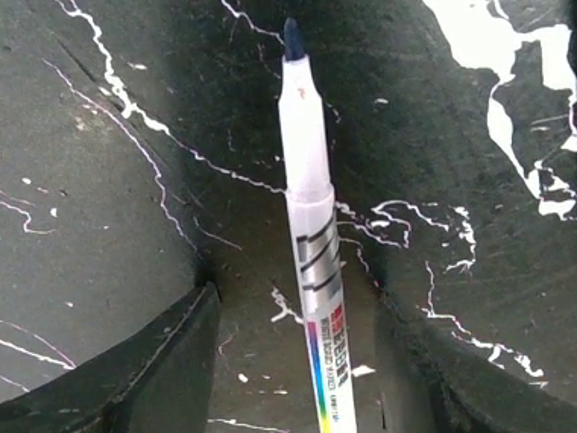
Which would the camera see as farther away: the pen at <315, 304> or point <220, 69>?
The pen at <315, 304>.

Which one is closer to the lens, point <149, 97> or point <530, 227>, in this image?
Point <149, 97>.

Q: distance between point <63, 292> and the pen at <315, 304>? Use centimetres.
About 6.2 cm.

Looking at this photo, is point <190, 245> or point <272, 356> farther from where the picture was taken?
Point <272, 356>.

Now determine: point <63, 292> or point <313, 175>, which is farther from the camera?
Point <63, 292>.

